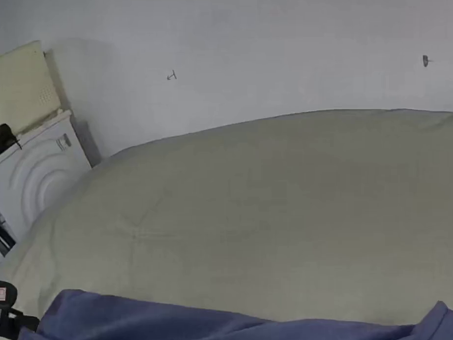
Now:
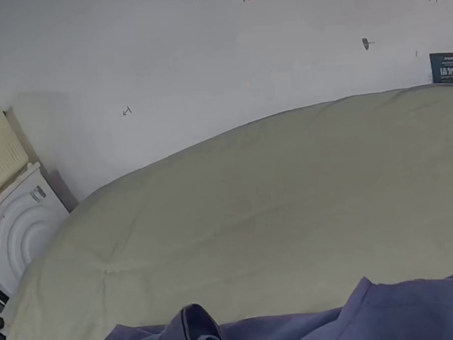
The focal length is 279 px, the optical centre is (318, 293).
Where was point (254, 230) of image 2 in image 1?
[308, 227]
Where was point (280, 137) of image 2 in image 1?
[331, 136]
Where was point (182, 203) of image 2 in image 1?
[224, 182]
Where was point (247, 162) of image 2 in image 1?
[296, 154]
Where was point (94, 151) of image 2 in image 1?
[130, 110]
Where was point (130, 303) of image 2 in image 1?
[162, 276]
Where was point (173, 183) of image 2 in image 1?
[213, 159]
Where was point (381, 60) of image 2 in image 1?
[436, 79]
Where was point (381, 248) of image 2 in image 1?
[438, 273]
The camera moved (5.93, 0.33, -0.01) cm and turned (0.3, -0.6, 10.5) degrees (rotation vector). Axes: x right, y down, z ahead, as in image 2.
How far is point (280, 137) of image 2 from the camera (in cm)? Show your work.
Same point in image 1: (331, 136)
Lens distortion: too large to triangulate
Estimated depth ≈ 60.3 cm
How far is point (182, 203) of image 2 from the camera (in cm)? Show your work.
Same point in image 1: (224, 182)
Lens distortion: too large to triangulate
Estimated depth ≈ 48.9 cm
